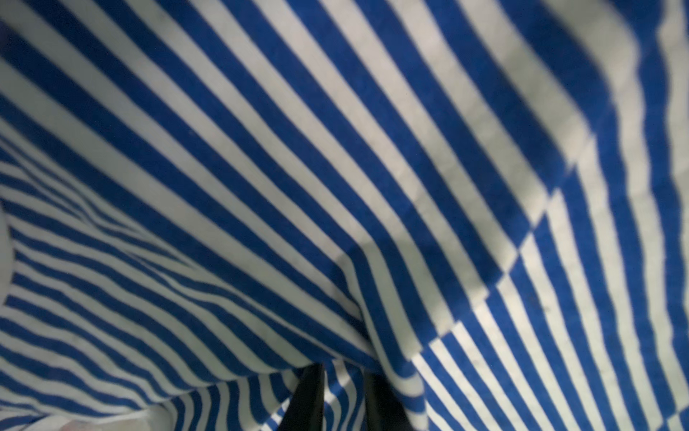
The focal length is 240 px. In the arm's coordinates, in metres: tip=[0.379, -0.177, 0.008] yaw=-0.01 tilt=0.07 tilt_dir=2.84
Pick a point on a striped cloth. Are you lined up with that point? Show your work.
Striped cloth: at (388, 187)
Spot straight below the gripper: (338, 359)
Offset right in the picture ≈ 0.014 m
Offset up in the picture ≈ 0.065 m
Picture right, in the arm's axes = (cos(yaw), sin(yaw)) = (cos(-0.01), sin(-0.01)) = (1.000, -0.010)
Picture up, in the arm's axes = (-sin(yaw), cos(yaw)) = (0.010, 1.000)
Move = offset right * picture right + offset up * picture up = 0.014 * (1.000, -0.010) + 0.065 * (0.010, 1.000) = (0.015, 0.065) m
Target = tip + move = (0.379, -0.177) + (0.015, 0.065) = (0.394, -0.112) m
Length of the move = sqrt(0.015^2 + 0.065^2) = 0.067 m
Lined up (within 0.02 m)? 0.067 >= 0.02, so no
